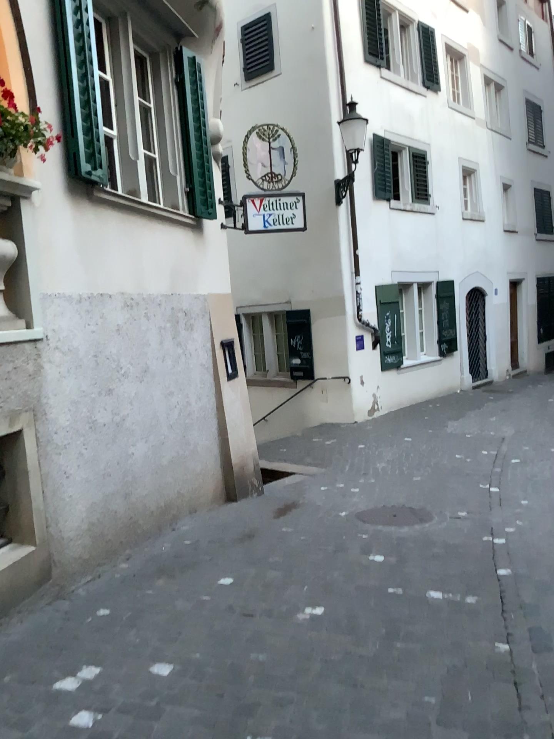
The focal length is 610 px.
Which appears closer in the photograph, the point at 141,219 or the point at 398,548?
the point at 398,548

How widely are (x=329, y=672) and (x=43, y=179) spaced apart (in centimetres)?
319

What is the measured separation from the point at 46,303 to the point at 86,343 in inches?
18.4

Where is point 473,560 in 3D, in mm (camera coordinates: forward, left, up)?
(4191, -1347, -1354)

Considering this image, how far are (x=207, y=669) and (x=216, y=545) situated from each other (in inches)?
76.1

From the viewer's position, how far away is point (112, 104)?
14.6 feet

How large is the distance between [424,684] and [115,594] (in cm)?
191

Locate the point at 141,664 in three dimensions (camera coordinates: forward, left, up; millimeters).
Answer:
(2770, 606, -1363)

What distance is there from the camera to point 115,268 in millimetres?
4559

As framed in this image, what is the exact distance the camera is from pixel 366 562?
418cm

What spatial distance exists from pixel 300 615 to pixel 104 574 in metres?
1.45

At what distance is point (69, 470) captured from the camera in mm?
3852

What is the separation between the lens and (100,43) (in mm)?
4242

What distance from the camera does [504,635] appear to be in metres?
3.07

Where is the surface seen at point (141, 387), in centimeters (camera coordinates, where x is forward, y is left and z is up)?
(486, 106, -20)

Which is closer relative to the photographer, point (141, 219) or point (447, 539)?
point (447, 539)

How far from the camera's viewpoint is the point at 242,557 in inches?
171

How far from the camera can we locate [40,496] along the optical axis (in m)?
3.57

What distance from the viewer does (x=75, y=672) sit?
106 inches

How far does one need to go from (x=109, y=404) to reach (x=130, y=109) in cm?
230
